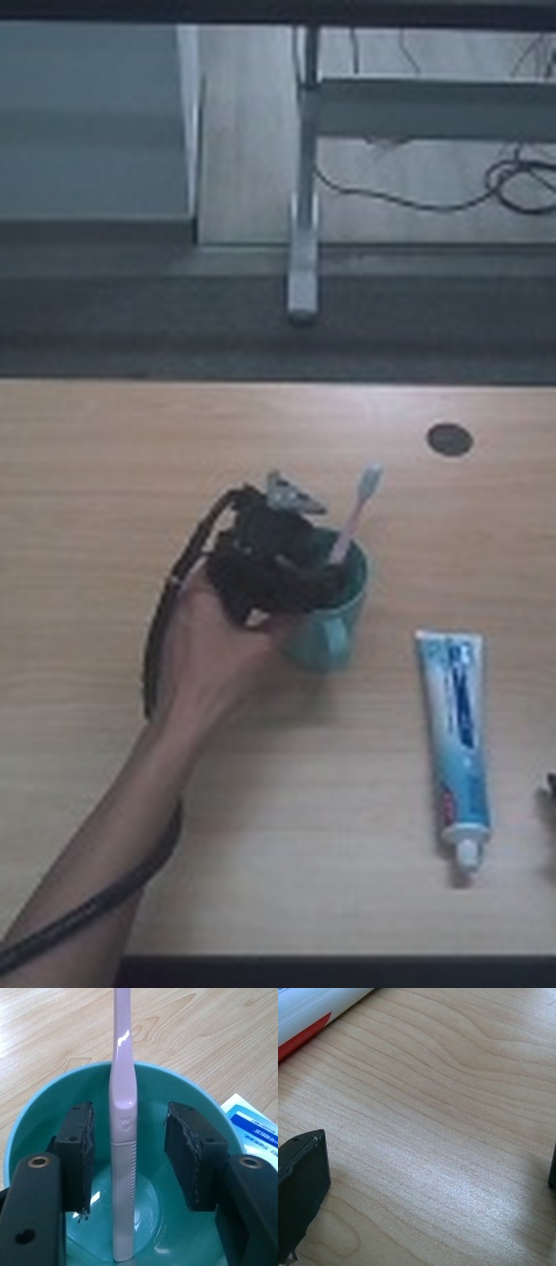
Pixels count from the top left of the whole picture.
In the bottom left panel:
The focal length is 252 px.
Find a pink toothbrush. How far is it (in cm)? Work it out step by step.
Position in the image: (122, 1104)
Opposite edges: (110, 1124), (137, 1124)
Size in the image = 137 − 110 = 27 px
True size ≈ 1.0 cm
Distance from the camera = focal length × true size / size in the image = 252 × 1.0 / 27 = 9.3 cm
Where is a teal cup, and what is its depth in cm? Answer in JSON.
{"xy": [43, 1110], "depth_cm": 10.2}
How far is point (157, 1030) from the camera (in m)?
0.269
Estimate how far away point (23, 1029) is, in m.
0.250
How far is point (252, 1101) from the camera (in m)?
0.235
